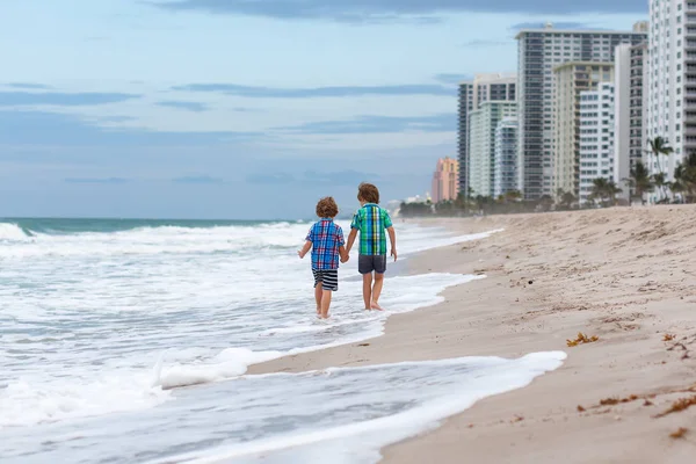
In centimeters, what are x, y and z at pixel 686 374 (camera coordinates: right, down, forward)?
(160, 67, 411)

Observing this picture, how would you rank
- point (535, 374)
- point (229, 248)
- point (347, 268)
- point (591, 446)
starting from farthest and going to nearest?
point (229, 248), point (347, 268), point (535, 374), point (591, 446)

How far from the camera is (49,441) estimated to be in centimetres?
450

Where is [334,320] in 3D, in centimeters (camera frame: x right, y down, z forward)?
(-15, 98, 960)

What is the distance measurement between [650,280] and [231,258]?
19.1 metres

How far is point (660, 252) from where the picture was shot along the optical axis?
12352mm

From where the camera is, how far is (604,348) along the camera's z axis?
530cm

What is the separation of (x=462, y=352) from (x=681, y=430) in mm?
3016

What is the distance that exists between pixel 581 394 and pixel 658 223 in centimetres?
1488

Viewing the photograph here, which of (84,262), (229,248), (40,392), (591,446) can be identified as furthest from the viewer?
(229,248)

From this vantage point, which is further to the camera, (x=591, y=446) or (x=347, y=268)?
(x=347, y=268)

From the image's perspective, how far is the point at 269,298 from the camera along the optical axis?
12719mm

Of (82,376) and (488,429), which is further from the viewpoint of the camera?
(82,376)

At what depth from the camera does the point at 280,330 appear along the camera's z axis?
898 centimetres

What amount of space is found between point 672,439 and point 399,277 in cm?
1236

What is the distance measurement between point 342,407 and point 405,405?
357mm

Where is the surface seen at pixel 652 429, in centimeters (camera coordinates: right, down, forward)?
(113, 73, 322)

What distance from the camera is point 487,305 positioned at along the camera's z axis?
9164 millimetres

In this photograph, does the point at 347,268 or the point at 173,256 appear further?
the point at 173,256

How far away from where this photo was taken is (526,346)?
597 cm

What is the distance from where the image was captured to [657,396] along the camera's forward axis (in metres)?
3.73

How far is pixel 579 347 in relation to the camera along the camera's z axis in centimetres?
552

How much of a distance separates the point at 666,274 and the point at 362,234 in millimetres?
3448
